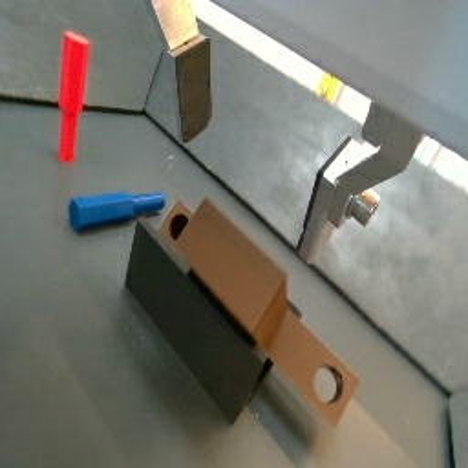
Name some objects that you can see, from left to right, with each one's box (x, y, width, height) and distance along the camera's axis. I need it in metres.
red plastic peg: [58, 31, 32, 132], 0.276 m
blue plastic peg: [69, 192, 97, 40], 0.250 m
brown bracket: [159, 199, 199, 225], 0.152 m

